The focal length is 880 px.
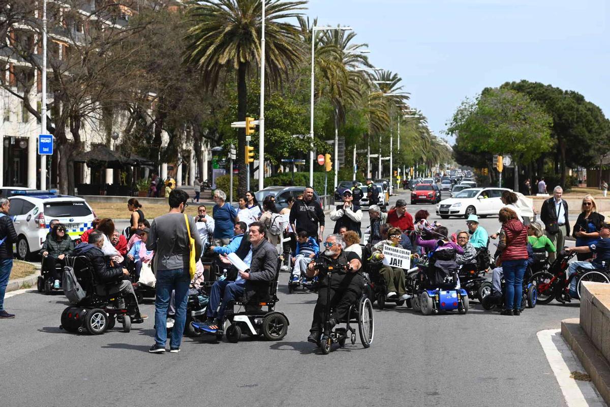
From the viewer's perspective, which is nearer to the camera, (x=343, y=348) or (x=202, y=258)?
(x=343, y=348)

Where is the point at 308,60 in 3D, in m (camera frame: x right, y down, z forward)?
(0.21, -8.93, 54.84)

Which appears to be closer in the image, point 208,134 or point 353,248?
point 353,248

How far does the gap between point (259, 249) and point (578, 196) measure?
47535 mm

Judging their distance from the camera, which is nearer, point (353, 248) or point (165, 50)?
point (353, 248)

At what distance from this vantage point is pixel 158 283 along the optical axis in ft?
32.7

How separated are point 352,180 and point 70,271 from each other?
5720cm

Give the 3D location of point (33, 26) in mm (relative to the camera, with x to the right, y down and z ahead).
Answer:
(-11769, -7673, 37938)

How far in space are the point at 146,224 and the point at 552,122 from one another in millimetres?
64834

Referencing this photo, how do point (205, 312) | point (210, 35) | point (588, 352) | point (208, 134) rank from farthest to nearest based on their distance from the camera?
point (208, 134) > point (210, 35) > point (205, 312) > point (588, 352)

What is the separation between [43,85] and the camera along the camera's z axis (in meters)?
33.7

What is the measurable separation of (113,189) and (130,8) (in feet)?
44.0

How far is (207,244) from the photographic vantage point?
1515 cm

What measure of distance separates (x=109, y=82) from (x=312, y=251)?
89.8ft

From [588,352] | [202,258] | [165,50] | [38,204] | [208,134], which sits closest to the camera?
[588,352]

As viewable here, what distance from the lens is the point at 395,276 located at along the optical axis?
46.2 ft

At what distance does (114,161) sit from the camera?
5247cm

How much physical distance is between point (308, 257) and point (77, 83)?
27.5m

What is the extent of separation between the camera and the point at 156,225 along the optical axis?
9.80 metres

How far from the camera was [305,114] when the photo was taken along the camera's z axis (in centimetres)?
5631

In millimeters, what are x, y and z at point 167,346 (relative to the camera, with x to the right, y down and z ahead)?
(-1661, 1728, 10578)

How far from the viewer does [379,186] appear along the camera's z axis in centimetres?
5500

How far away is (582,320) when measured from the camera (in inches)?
428
